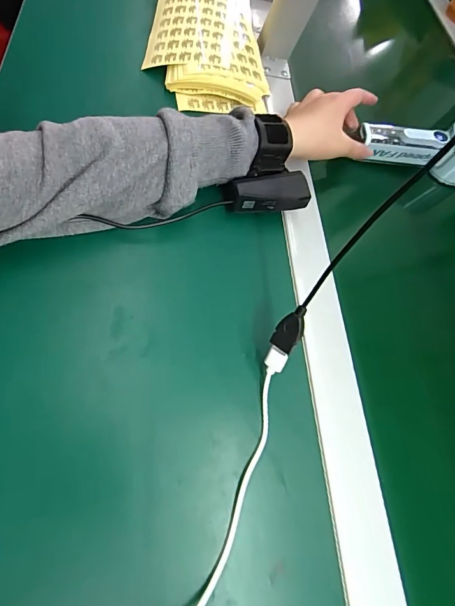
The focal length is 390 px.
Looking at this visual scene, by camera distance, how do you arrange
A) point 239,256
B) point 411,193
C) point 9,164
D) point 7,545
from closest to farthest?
point 9,164, point 7,545, point 239,256, point 411,193

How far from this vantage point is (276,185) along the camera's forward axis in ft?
1.117

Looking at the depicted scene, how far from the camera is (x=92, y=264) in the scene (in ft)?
1.037

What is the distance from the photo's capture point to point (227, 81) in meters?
0.390

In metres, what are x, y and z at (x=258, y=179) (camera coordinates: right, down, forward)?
(0.027, -0.113, 0.340)

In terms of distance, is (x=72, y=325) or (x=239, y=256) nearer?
(x=72, y=325)

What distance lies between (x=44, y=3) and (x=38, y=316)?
506 millimetres

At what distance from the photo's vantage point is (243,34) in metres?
0.424

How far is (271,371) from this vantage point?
1.032 feet

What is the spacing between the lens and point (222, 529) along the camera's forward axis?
11.25 inches

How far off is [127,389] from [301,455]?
0.134 m

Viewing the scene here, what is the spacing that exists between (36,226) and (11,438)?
0.156 meters

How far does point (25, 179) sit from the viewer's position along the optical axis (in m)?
0.238

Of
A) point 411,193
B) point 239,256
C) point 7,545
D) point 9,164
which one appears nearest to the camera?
point 9,164

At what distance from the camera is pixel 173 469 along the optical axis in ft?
0.997

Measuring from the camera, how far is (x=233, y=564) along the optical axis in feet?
0.922

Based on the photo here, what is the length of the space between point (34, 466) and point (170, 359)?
0.403ft

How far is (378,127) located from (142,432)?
38.2 centimetres

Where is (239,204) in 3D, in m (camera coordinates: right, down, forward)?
(0.011, -0.091, 0.346)

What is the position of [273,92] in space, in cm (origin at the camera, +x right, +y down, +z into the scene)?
(6.1, -27.7, 47.2)

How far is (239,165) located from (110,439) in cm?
24.5

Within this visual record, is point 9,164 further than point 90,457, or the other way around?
point 90,457

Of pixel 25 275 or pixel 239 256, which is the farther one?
pixel 239 256
